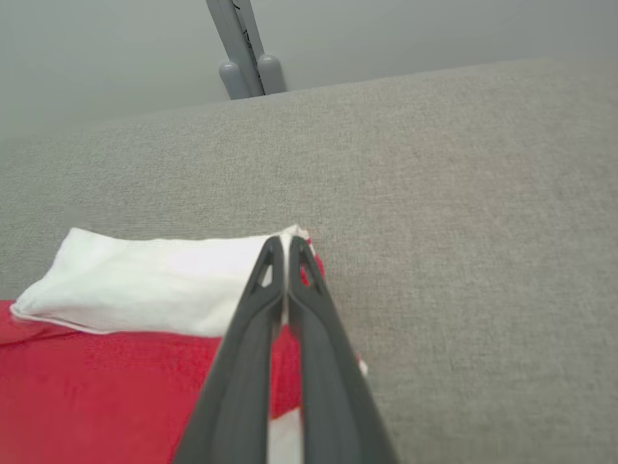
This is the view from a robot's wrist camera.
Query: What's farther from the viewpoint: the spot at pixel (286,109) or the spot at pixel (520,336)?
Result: The spot at pixel (286,109)
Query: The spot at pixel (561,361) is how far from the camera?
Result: 151 mm
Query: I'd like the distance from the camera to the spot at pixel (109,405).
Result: 160 mm
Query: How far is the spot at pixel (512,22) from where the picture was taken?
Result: 456 mm
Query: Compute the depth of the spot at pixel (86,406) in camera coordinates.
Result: 161 mm
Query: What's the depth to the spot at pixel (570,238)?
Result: 178 mm
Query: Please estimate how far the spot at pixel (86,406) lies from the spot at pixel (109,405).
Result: 14 mm
